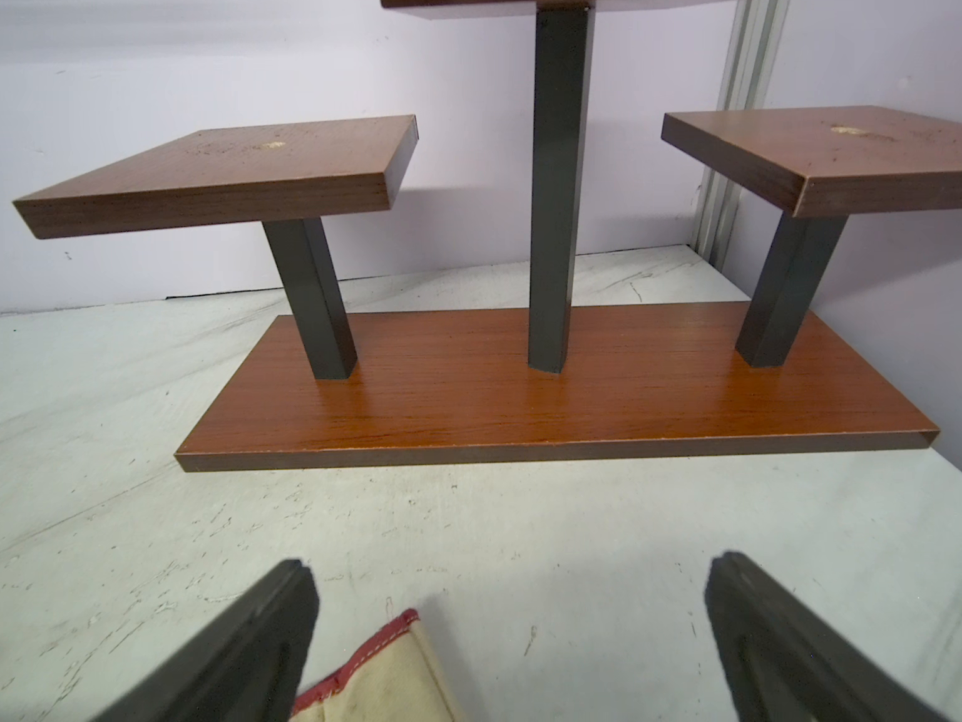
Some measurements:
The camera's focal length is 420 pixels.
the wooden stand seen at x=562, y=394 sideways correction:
0.04 m to the right.
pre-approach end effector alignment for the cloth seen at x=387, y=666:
0.05 m to the left, 0.09 m down.
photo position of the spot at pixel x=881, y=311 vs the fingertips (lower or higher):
Higher.
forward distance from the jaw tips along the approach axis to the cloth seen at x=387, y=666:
0.03 m.
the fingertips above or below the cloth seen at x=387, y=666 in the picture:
Above.
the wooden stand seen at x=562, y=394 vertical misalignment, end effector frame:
0.07 m down.
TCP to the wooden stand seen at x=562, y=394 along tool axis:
0.18 m.
